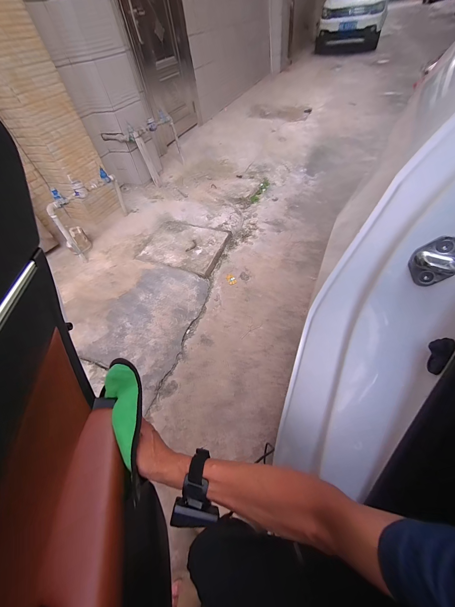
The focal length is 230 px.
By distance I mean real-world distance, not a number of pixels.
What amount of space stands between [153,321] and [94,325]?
0.304 metres

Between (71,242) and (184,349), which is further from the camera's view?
(71,242)

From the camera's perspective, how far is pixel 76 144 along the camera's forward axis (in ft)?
5.072

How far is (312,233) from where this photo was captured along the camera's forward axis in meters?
1.613

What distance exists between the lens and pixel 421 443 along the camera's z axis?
290mm

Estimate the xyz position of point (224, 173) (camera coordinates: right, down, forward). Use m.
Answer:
(-0.032, -1.289, 2.326)

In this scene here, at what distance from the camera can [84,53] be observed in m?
1.537

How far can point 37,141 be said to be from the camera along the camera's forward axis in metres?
1.360

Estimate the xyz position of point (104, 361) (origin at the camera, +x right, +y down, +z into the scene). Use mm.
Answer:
(-584, 277, 1114)

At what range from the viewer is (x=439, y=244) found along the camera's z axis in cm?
27.7

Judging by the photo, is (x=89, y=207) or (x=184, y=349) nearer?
(x=184, y=349)

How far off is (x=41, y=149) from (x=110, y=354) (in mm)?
1309

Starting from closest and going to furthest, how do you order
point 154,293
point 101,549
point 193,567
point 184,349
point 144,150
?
1. point 101,549
2. point 193,567
3. point 184,349
4. point 154,293
5. point 144,150

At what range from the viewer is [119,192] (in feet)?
5.663

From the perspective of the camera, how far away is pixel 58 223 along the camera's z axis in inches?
52.78

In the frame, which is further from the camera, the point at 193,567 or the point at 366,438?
the point at 193,567

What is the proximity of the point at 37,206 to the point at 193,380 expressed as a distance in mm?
1552

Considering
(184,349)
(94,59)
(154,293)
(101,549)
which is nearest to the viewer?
(101,549)

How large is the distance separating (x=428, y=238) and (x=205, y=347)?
1.010m

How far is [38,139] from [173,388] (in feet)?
5.282

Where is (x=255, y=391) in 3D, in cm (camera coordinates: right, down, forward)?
(12.1, 38.5, 102.9)

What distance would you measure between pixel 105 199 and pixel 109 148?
0.476 metres

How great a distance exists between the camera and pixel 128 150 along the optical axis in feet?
6.225
